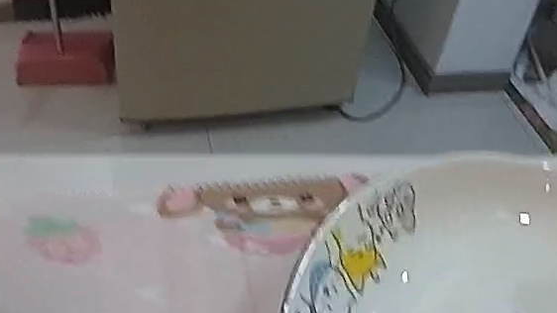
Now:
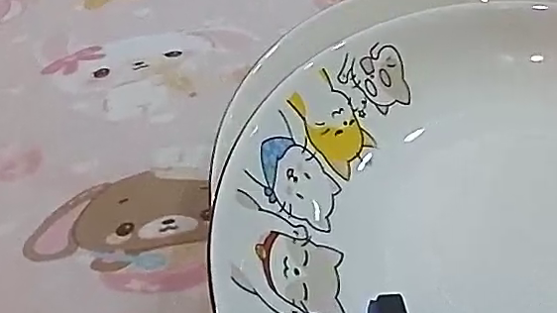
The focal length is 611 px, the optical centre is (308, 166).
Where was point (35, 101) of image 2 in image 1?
out of view
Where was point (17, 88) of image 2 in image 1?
out of view
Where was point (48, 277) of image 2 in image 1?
out of view
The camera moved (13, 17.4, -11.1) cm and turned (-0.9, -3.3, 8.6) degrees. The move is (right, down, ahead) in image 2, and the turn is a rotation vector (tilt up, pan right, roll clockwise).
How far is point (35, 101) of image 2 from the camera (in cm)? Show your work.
Same point in image 1: out of view, so can't triangulate
Depth ≈ 24.8 cm
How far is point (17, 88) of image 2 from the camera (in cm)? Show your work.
Same point in image 1: out of view, so can't triangulate
Depth ≈ 25.5 cm
